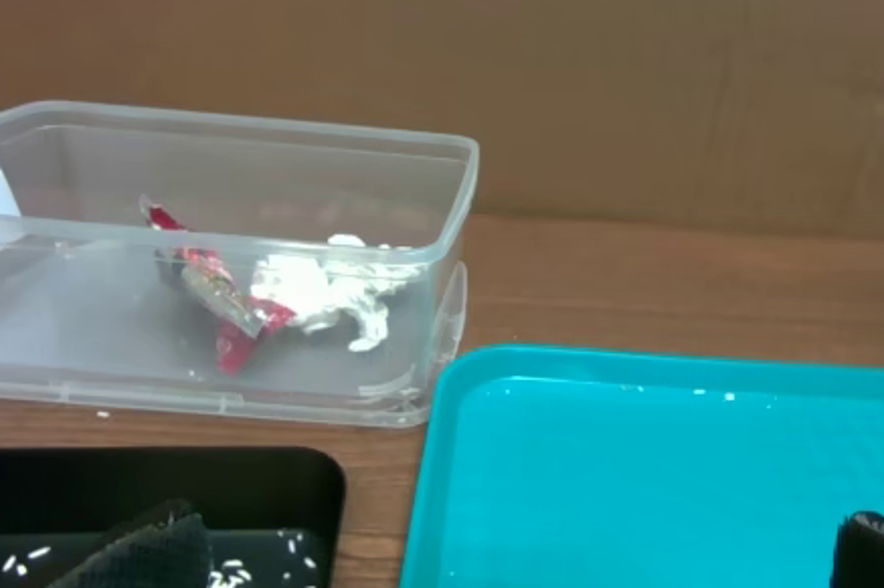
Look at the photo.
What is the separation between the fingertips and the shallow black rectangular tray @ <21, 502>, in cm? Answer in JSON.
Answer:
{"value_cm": 27.3}
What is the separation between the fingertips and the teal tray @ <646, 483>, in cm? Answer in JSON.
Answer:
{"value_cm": 25.0}
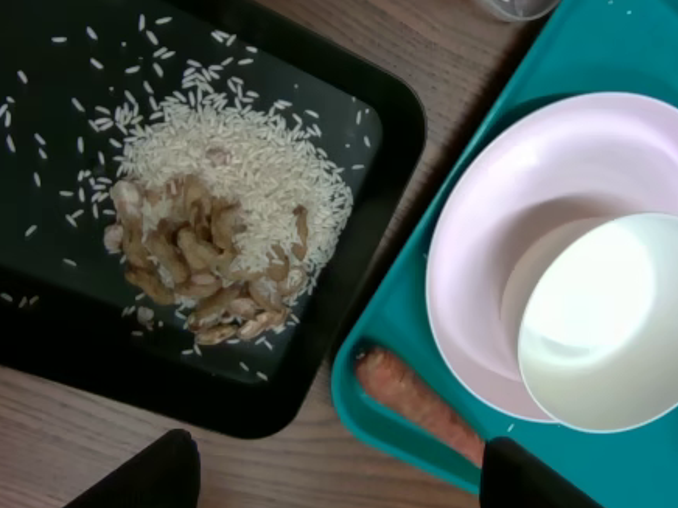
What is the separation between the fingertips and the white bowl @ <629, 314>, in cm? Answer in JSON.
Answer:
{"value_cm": 26.5}
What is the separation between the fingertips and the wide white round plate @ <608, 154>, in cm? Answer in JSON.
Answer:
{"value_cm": 25.0}
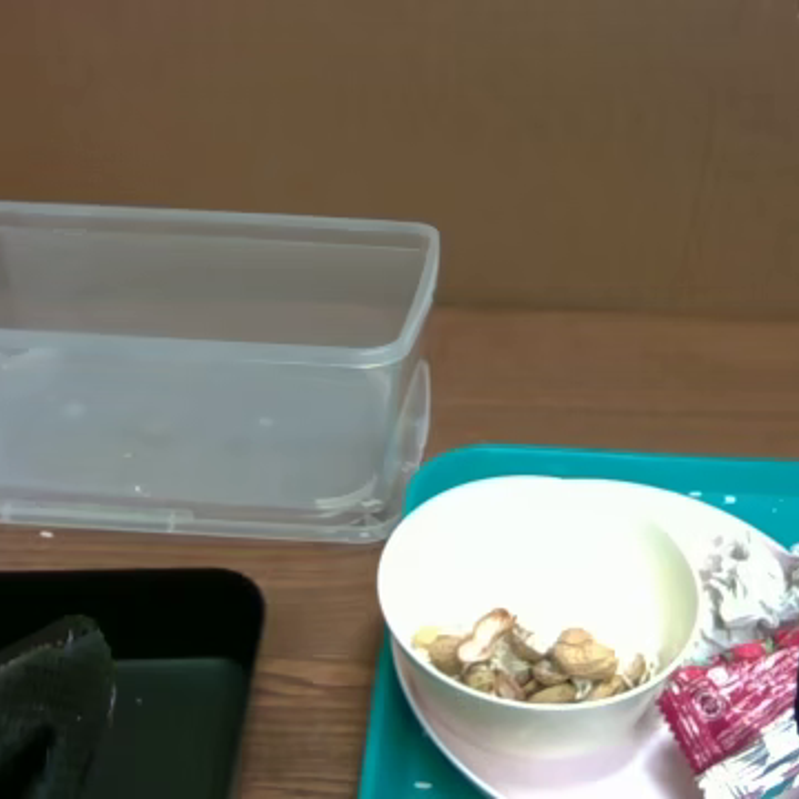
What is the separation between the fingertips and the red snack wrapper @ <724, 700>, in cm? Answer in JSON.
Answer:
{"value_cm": 17.3}
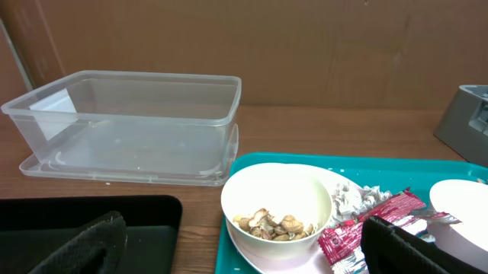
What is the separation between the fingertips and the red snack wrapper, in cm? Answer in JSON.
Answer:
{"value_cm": 17.3}
